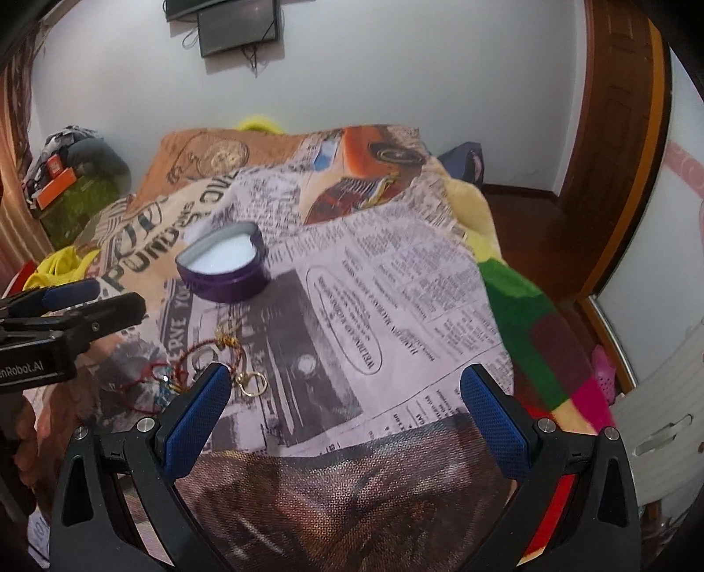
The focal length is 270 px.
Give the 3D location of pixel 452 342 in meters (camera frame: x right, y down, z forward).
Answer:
(0.077, 0.036, 0.177)

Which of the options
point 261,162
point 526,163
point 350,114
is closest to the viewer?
point 261,162

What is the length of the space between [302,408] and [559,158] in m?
2.257

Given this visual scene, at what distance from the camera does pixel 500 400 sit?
0.082m

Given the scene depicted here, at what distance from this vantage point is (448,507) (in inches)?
3.92

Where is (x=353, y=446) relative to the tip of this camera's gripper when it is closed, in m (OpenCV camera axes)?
(0.004, 0.048, 0.000)

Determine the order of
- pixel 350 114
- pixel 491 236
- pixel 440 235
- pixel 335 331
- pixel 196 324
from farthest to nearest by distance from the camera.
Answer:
pixel 350 114 > pixel 491 236 > pixel 440 235 > pixel 196 324 > pixel 335 331

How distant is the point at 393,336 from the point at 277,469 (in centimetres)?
11.6

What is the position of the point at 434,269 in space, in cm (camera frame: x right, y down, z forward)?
(8.5, -2.0, 24.5)

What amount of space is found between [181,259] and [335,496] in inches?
10.38

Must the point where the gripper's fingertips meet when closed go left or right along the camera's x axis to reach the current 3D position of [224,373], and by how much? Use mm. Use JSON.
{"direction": "left", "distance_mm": 51}

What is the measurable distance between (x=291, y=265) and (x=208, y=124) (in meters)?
1.407

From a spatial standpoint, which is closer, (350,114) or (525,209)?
(350,114)

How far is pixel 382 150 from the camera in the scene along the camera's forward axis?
2.010ft

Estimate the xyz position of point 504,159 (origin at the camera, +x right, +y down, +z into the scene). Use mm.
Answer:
(1052, -860, 1398)

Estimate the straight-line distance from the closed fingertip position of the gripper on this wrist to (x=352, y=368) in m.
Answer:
0.044

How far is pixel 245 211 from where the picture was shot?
0.348m

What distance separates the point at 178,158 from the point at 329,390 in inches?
27.20

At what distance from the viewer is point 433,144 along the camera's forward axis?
1.345 m

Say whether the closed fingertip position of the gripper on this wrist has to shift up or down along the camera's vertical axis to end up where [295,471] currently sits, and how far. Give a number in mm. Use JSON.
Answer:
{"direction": "down", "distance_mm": 59}

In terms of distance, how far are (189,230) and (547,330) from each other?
41.0 centimetres

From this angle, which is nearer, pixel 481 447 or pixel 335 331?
pixel 481 447

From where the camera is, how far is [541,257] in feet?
3.820

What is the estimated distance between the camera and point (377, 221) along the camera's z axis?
0.312 metres

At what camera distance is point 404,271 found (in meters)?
0.247

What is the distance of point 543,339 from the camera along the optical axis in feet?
0.589

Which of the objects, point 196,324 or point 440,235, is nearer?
point 196,324
